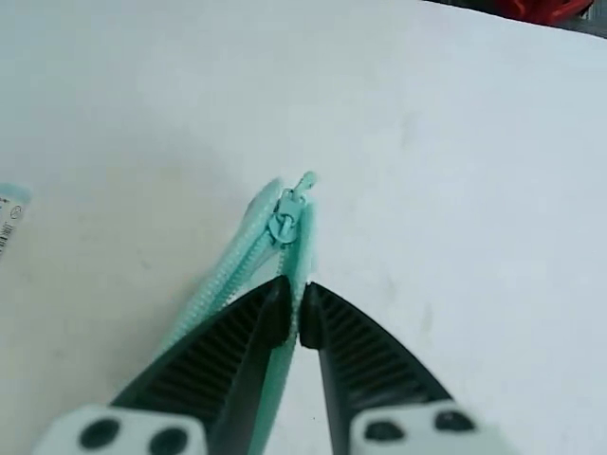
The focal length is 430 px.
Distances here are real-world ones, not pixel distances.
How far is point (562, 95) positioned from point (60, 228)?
389 mm

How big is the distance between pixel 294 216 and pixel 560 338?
25.8 cm

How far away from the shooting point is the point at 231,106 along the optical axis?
312 mm

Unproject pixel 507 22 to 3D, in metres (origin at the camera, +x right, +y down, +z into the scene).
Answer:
(0.158, -0.167, 0.349)

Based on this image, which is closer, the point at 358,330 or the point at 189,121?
the point at 358,330

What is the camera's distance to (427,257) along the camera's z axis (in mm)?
316

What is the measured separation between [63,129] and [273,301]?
9.86 inches

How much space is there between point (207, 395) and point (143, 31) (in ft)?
0.997

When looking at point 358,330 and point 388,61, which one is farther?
point 388,61

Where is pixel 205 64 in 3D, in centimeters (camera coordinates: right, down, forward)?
(-7.9, -12.0, 31.5)

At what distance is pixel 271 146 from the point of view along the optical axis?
311 millimetres

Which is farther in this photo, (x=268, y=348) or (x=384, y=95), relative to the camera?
(x=384, y=95)

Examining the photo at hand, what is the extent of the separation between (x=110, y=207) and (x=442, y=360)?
25.5 centimetres

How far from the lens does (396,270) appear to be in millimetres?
312

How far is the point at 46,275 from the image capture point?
0.283m

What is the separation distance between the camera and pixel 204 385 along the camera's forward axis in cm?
9.1

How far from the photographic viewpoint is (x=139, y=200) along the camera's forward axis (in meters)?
0.296

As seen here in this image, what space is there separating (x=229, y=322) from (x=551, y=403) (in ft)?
0.951

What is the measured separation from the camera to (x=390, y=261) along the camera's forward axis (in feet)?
1.026

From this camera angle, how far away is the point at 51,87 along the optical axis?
29.9cm

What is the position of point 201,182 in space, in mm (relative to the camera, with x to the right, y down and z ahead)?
(-79, -32, 303)
